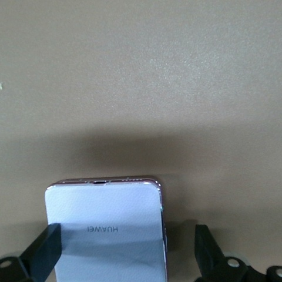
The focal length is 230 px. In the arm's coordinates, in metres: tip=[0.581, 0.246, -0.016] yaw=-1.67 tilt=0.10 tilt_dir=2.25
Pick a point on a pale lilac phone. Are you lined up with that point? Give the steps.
Pale lilac phone: pixel (104, 226)
Spot straight below the gripper: (128, 229)
Offset right in the picture: about -0.011 m
Offset up in the picture: about 0.014 m
Picture right, in the arm's axes = (cos(yaw), sin(yaw)) = (cos(-1.67), sin(-1.67)) = (-0.099, -0.995)
Picture up, in the arm's axes = (-sin(yaw), cos(yaw)) = (0.995, -0.099)
Move = offset right * picture right + offset up * picture up = -0.011 * (-0.099, -0.995) + 0.014 * (0.995, -0.099) = (0.015, 0.010) m
New position = tip + move = (0.581, 0.246) + (0.015, 0.010) = (0.596, 0.256) m
Distance to move = sqrt(0.015^2 + 0.010^2) = 0.018 m
Lined up (within 0.02 m)? 0.018 < 0.02, so yes
